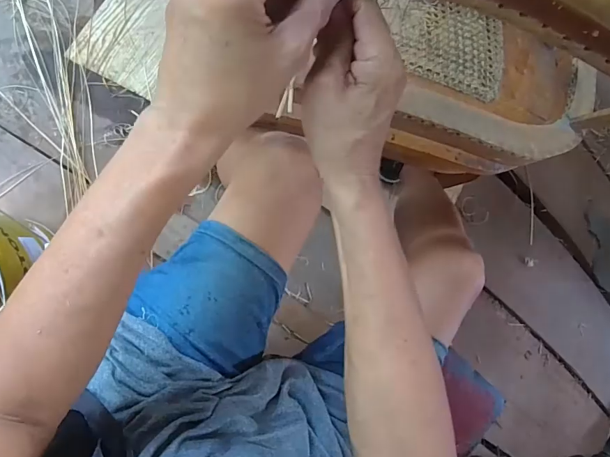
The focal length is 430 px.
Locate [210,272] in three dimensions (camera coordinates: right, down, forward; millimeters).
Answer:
(-90, 42, 404)

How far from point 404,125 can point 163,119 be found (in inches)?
10.34

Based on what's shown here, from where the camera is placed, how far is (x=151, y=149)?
0.219 m

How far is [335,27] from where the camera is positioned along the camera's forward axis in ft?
0.830

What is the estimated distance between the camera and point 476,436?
3.180ft

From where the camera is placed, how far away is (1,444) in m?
0.168

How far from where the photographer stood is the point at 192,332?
0.392 metres

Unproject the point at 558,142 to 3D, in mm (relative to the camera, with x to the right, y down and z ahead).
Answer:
(309, -109, 442)

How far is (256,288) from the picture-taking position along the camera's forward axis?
411 mm

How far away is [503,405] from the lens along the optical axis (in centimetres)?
98.1

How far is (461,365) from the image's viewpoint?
948 mm

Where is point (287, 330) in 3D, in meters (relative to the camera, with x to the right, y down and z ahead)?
(-0.035, 0.214, 0.887)

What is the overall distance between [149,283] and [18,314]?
22.7 cm

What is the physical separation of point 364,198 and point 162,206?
0.419 ft

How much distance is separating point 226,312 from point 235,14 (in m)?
0.286

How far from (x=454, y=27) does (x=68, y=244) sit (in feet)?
1.852

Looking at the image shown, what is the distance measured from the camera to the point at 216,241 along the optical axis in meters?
0.410

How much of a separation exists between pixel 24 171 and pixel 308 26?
31.40 inches
